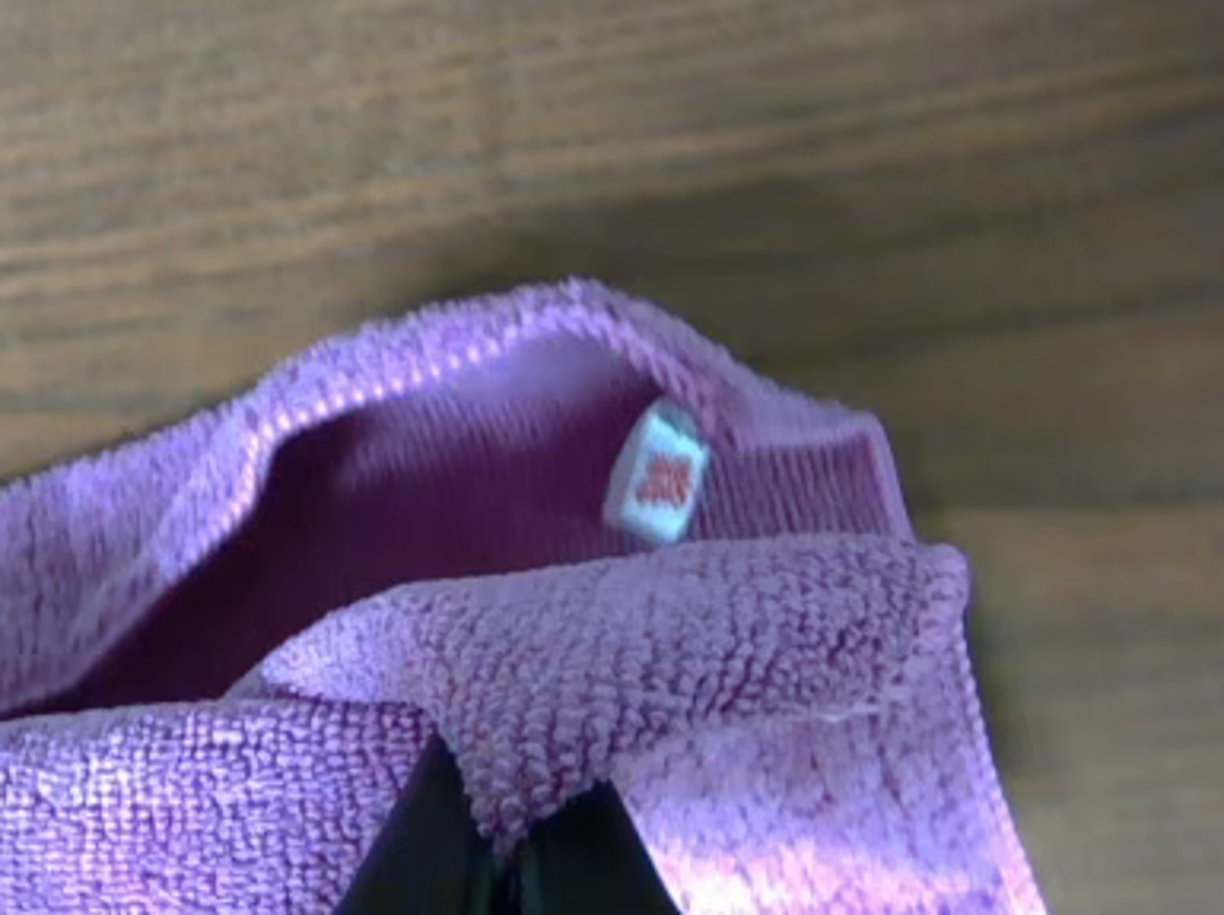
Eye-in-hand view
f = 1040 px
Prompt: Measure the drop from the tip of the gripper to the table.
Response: 7.3 centimeters

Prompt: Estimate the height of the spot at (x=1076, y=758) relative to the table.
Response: 0.0 centimeters

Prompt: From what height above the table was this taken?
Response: 16.9 centimeters

